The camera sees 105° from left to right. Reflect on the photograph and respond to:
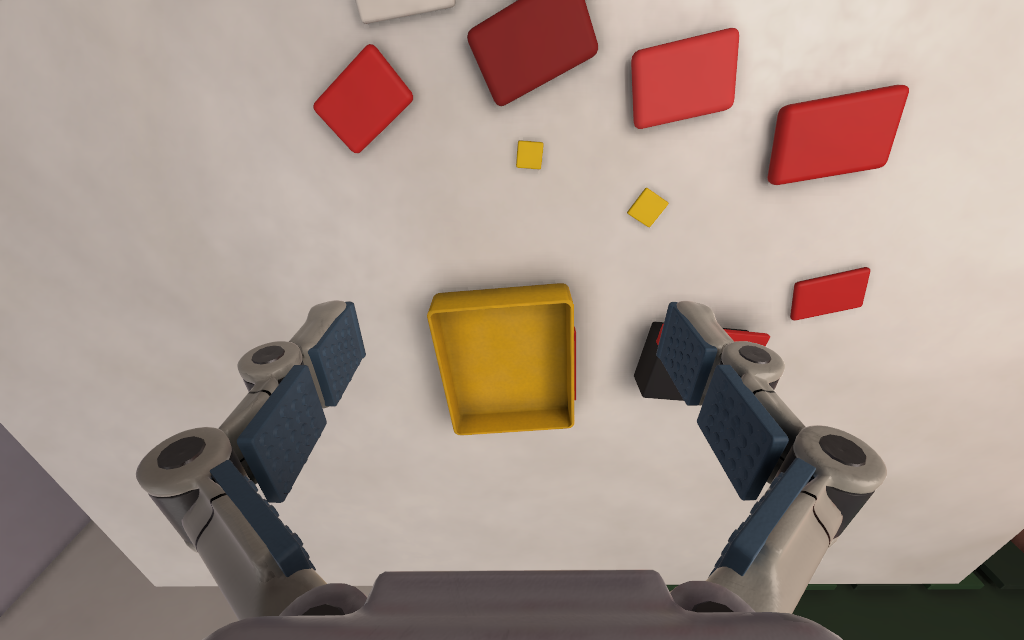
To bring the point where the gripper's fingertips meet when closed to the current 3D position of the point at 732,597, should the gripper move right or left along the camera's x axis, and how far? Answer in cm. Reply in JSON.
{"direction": "right", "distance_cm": 3.2}

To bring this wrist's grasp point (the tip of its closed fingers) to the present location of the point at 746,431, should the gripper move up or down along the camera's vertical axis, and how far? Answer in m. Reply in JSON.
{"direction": "down", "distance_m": 0.023}

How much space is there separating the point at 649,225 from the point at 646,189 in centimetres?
4.3

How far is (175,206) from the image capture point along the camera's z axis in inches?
18.17

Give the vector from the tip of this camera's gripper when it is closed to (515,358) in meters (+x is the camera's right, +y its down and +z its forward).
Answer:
(0.005, 0.053, 0.431)

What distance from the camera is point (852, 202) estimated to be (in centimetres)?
46.4

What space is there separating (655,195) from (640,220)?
32 millimetres

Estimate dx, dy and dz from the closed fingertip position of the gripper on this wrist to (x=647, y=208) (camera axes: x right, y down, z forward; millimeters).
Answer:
(158, -133, 321)

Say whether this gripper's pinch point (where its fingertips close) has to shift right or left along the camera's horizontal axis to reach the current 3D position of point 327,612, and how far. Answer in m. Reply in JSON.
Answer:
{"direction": "left", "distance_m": 0.025}

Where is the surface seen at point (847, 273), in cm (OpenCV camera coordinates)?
(42.7, -5.9, 50.3)

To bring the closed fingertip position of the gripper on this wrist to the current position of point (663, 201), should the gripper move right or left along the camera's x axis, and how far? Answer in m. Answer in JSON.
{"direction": "right", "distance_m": 0.175}

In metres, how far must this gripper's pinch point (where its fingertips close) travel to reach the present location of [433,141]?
0.36

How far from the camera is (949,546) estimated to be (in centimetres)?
85.7

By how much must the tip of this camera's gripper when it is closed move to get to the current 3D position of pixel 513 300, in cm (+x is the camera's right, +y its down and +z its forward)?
(0.2, -2.7, 34.3)

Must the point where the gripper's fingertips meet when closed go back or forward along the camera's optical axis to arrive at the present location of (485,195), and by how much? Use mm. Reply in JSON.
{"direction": "forward", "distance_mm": 317}

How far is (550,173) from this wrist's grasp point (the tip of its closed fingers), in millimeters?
350

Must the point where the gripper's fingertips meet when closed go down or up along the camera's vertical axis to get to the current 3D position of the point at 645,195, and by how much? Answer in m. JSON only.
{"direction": "up", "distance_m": 0.145}

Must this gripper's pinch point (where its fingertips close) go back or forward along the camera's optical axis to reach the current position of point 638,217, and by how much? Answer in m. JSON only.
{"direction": "forward", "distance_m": 0.327}

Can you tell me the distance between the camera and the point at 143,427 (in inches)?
25.65

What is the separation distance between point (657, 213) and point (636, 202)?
3.0cm
